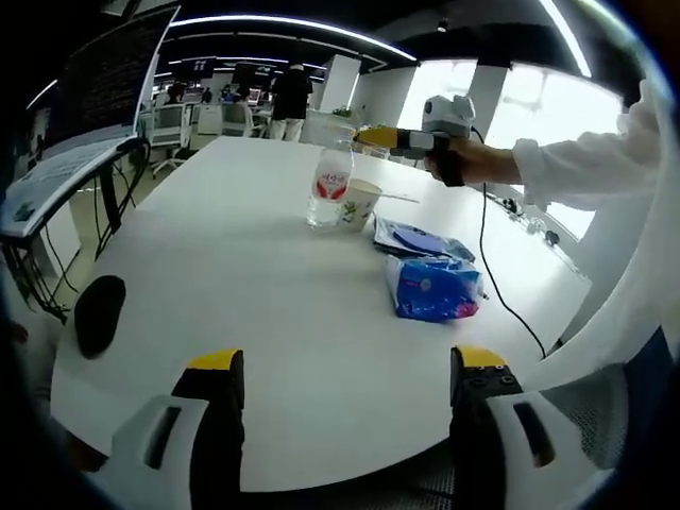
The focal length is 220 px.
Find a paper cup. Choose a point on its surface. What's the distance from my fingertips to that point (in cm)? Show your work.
Where the fingertips would meet: at (342, 339), depth ≈ 12.4 cm
Paper cup: at (362, 196), depth ≈ 36.8 cm
Ahead = object depth − fingertip depth = 36.8 − 12.4 = 24.4 cm
Right of the fingertips ≈ 2.9 cm
Down from the fingertips ≈ -14.6 cm
Straight-line distance = √(ahead² + right² + down²) = √(24.4² + 2.9² + (-14.6)²) = 28.6 cm
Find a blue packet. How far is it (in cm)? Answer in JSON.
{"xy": [436, 289], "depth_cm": 29.0}
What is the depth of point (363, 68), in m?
4.695
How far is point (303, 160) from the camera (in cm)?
73.4
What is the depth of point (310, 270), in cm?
29.7
